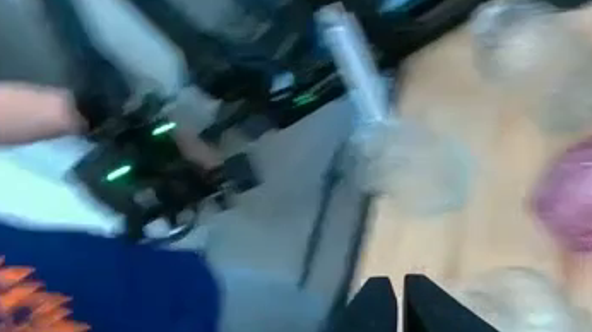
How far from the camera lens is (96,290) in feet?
2.107

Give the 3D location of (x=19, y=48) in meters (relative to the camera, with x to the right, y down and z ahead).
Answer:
(-1.486, -0.627, 3.175)

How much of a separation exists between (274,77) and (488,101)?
389mm

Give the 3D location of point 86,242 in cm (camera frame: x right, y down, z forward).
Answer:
(-24.6, 9.1, 67.4)

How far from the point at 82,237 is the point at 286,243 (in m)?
1.796

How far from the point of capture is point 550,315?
241mm

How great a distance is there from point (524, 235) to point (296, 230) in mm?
2068

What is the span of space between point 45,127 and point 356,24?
325mm

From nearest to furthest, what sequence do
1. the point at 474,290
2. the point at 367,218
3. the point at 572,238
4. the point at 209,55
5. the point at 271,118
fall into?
the point at 474,290
the point at 572,238
the point at 367,218
the point at 209,55
the point at 271,118

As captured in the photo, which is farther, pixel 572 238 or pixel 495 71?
pixel 495 71

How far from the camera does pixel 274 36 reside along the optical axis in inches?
78.58

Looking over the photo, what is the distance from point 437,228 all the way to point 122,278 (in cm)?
40.1

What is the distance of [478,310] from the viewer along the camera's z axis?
25.4cm

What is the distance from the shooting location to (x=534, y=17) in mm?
344

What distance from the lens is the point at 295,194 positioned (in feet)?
8.560

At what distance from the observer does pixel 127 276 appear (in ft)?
2.232

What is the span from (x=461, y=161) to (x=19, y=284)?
1.488ft

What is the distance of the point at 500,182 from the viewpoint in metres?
0.415

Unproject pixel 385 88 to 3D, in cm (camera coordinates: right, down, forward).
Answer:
(10.2, -8.7, 62.6)

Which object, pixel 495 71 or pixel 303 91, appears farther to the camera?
pixel 303 91

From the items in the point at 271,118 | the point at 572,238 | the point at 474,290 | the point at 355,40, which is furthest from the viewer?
the point at 271,118

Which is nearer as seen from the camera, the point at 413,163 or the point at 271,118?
the point at 413,163

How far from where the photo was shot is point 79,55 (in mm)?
518
